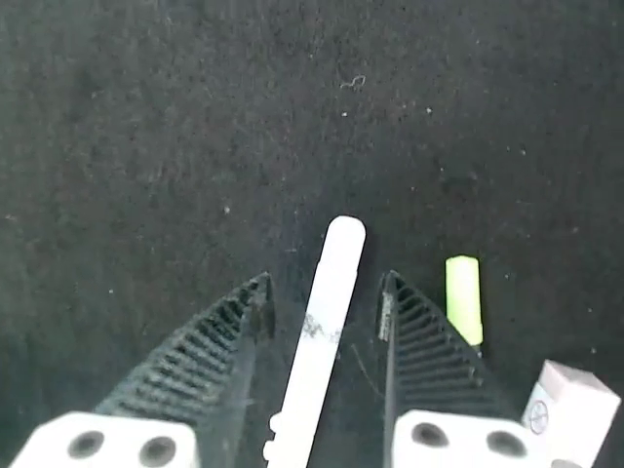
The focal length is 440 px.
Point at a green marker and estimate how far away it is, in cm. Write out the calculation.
Position in the image: (462, 296)
Endpoints: (445, 306), (480, 304)
Size in the image = sqrt((480 - 445)^2 + (306 - 304)^2) = 35 px
True size ≈ 1.1 cm
Depth = focal length * true size / size in the image = 440 * 1.1 / 35 = 13.8 cm
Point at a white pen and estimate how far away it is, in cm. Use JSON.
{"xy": [327, 313], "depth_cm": 14.4}
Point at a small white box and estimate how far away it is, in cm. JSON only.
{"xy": [567, 400], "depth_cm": 13.4}
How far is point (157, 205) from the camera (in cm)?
14.8
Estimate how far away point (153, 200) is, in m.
0.148
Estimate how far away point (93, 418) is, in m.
0.083
